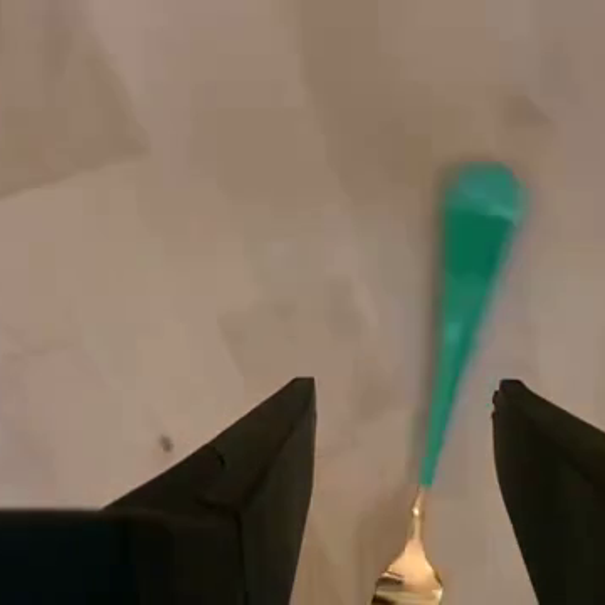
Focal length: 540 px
required lateral move for the spoon at pixel [461, 320]: right
